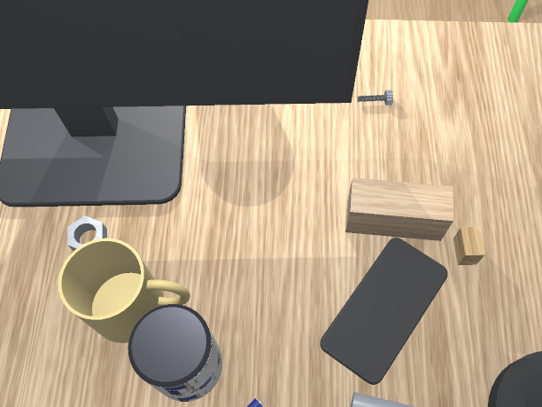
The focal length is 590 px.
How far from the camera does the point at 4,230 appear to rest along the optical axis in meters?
0.70

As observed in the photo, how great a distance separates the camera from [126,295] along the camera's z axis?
659 mm

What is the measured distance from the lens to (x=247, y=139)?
74.4cm

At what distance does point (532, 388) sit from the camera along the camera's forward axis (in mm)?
570

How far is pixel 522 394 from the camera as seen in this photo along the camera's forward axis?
574mm

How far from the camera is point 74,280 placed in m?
0.60

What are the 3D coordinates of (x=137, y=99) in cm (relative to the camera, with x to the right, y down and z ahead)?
(-14.5, -11.3, 65.3)

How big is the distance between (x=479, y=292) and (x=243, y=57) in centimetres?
36.2

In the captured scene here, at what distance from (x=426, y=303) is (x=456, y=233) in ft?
0.29

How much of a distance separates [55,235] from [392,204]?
0.39 meters

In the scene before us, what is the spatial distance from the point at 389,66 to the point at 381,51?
0.03 m

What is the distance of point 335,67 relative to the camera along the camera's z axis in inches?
23.80

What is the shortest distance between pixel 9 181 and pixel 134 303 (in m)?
0.27

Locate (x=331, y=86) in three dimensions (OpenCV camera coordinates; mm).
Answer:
(65, -125, 633)

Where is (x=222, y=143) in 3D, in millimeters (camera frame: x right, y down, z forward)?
(-60, -75, 743)

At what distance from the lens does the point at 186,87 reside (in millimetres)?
633

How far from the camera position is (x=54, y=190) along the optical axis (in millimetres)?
709

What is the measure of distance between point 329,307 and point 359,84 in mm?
302

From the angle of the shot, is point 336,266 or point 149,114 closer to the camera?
point 336,266
